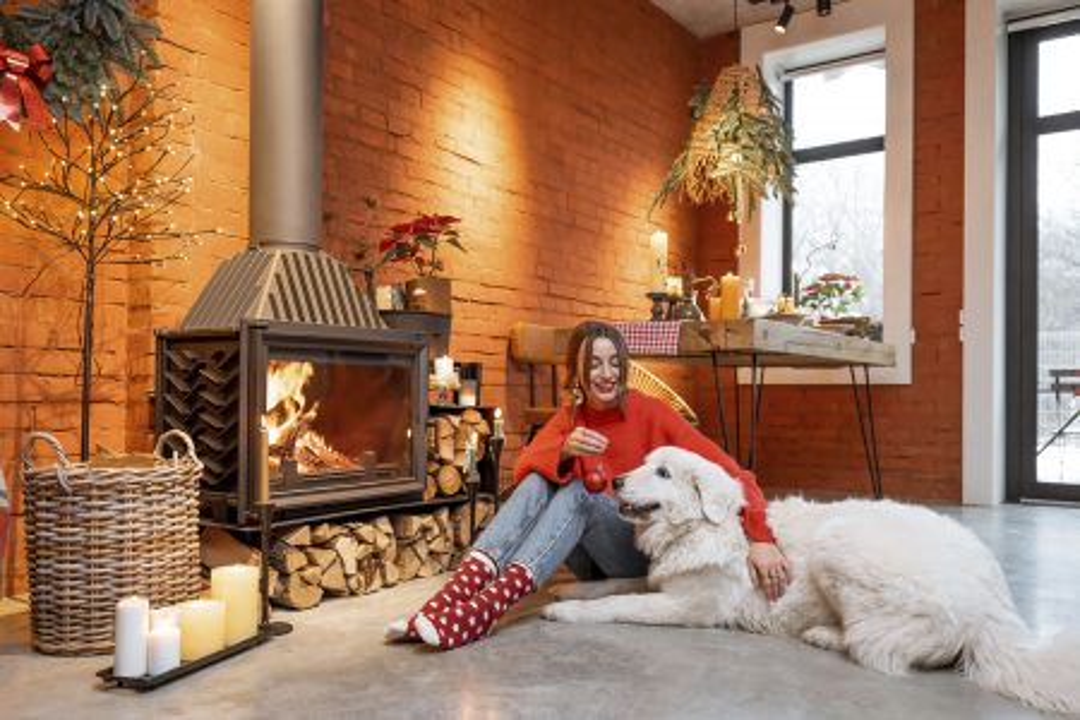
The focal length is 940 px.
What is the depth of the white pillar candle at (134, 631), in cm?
188.4
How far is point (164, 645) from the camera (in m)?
1.906
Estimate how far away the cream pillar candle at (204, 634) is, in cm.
201.6
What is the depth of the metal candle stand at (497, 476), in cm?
350.5
